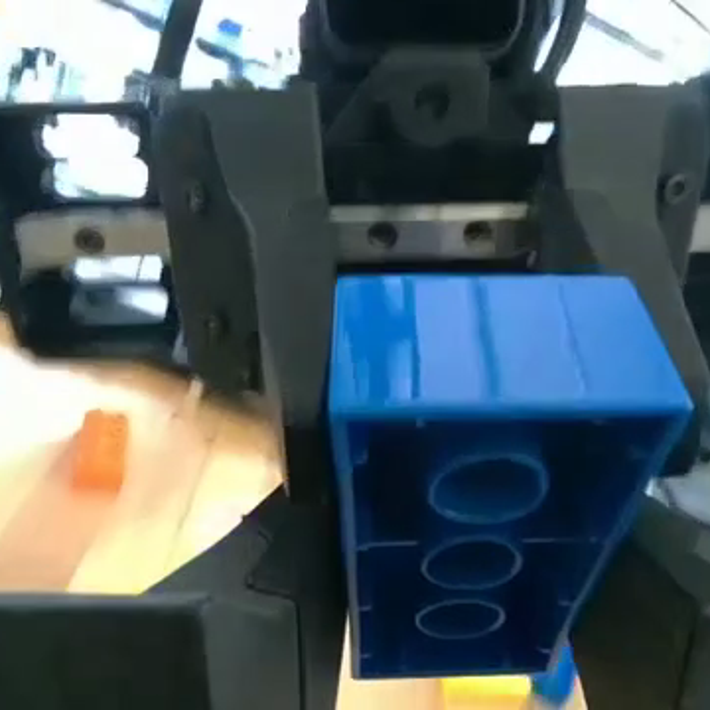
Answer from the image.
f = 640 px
Any idea how wide the blue block located at (509, 405) is, in metres?
around 0.033 m
How far does the blue block located at (509, 405) lie from the point of view of this shot, in metres?
around 0.060 m
